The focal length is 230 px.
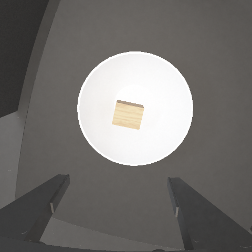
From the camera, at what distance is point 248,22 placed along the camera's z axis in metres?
0.344

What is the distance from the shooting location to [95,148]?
0.343 metres

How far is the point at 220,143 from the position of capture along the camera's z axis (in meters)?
0.398

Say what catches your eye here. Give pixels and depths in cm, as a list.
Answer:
- block [128,114]: 34.8 cm
- bowl [139,88]: 37.5 cm

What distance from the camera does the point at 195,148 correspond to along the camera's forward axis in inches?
15.81

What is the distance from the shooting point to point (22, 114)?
3.502 feet

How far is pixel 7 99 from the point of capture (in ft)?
3.004

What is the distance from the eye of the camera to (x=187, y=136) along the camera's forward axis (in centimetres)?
39.7

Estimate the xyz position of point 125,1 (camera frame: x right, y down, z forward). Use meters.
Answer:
(-0.003, -0.209, 0.344)

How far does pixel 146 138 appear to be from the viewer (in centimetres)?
38.2
